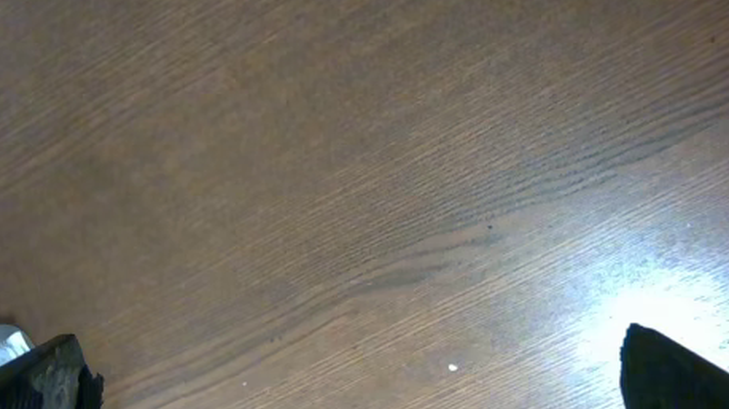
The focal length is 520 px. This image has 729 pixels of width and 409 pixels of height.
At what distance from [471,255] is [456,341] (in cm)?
5.5

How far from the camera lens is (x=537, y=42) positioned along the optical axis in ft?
0.965

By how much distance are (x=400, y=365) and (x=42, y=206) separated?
0.245 meters

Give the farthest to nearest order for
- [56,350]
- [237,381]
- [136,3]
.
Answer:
[237,381]
[136,3]
[56,350]

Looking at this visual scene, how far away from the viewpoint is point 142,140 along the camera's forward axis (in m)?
0.304

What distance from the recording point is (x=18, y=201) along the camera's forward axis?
0.311 meters

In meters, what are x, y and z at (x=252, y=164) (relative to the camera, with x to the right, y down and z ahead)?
(-0.068, -0.024, 0.307)

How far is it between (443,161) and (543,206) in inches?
2.55

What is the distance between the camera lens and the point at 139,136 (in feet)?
0.995

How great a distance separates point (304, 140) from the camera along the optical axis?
0.304 metres

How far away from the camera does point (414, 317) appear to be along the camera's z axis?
0.323m

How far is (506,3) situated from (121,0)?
224mm

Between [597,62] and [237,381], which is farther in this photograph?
[237,381]

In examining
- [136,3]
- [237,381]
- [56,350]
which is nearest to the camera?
[56,350]

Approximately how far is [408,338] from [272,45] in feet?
0.640

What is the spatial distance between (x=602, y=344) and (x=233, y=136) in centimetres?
25.7

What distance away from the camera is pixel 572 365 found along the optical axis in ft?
1.079

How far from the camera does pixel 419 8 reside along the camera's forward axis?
0.291 m

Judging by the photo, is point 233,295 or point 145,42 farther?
point 233,295

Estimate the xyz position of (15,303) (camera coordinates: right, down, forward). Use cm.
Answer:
(-22.6, 6.4, 32.2)

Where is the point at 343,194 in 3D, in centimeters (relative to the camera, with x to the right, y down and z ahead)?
(-1.3, -0.6, 31.0)

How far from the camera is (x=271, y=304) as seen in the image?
32.2 centimetres
